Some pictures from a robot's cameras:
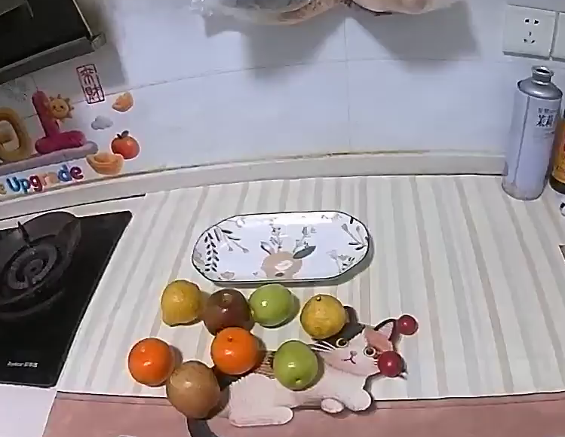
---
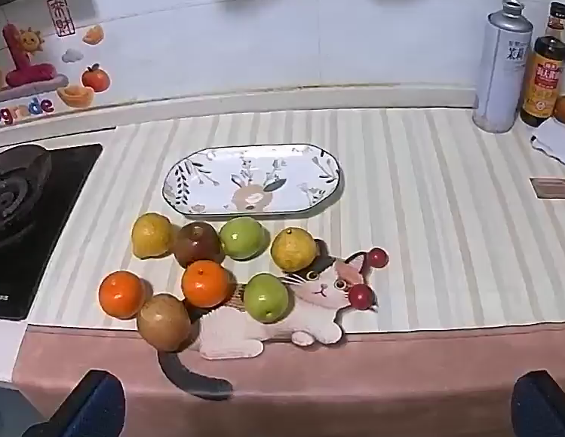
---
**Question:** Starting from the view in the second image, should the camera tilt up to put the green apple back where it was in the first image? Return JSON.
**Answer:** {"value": "yes"}

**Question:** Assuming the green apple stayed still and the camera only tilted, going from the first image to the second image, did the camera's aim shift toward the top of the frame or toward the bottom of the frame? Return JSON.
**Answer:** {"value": "toward the bottom of the frame"}

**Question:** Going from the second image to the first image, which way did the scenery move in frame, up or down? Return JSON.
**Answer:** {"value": "down"}

